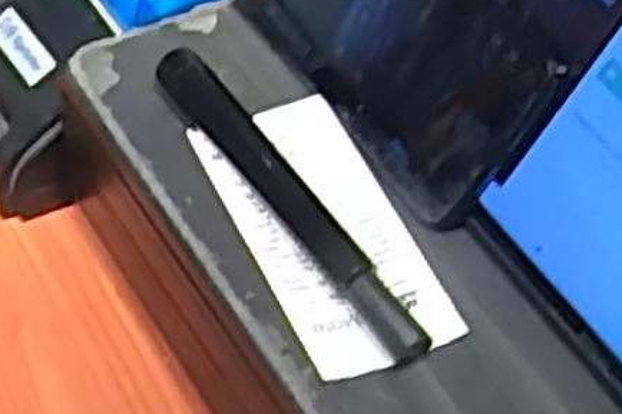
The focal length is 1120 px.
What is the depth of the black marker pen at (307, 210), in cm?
41.3
